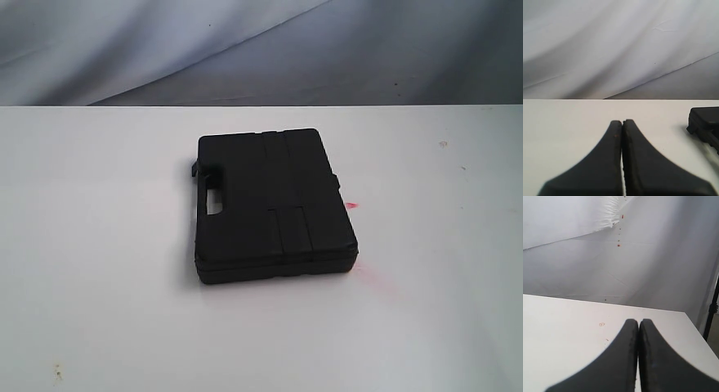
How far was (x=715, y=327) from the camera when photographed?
8.389 feet

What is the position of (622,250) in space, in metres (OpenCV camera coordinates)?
(0.008, -0.195, 1.001)

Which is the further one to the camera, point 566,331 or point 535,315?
point 535,315

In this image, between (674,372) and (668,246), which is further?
(668,246)

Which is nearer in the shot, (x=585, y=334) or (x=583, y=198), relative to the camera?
(x=585, y=334)

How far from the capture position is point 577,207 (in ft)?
2.94

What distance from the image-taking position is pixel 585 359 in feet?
1.55

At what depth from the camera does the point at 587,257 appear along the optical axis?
99.3cm

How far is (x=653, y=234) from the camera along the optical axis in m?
0.99

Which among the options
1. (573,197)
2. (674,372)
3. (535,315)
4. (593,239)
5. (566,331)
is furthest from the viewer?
(593,239)

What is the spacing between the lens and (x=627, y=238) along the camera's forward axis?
985 millimetres

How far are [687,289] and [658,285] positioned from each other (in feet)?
0.47

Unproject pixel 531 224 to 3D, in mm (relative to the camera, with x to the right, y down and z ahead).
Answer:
(-348, -274, 912)

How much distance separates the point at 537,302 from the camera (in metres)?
0.67

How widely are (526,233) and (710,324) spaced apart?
0.91 m

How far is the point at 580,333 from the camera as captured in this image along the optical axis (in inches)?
21.83

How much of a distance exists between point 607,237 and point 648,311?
411 millimetres

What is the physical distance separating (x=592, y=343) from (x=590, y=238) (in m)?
0.56

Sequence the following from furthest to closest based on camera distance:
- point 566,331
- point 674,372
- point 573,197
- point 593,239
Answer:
point 593,239, point 573,197, point 566,331, point 674,372

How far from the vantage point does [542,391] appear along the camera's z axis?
38.4 centimetres

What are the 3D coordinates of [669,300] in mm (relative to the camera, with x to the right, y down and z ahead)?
(241, 32, 1107)

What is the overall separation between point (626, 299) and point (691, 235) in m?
0.42

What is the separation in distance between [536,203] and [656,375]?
0.96 m
